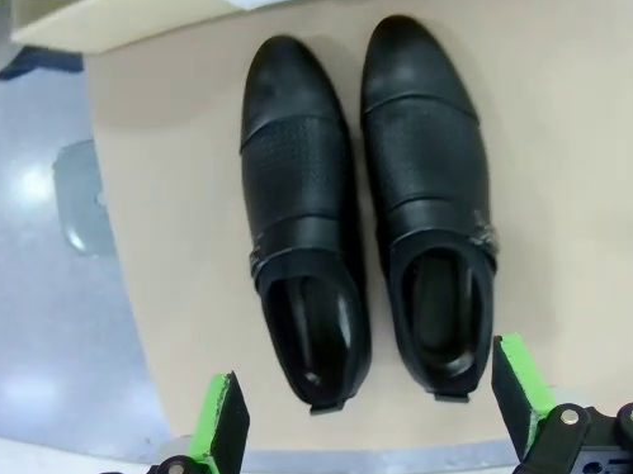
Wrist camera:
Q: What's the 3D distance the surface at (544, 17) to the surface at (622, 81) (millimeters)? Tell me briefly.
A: Looks like 86 millimeters.
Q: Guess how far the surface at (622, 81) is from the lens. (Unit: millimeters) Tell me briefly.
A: 312 millimeters, roughly.
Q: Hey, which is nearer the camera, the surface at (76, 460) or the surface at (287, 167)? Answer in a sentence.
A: The surface at (287, 167) is the nearer one.
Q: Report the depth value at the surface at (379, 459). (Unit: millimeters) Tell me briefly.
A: About 1543 millimeters from the camera.
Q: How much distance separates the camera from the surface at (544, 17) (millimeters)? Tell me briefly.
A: Close to 311 millimeters.
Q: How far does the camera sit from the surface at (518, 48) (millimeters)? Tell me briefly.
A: 321 millimeters or so.
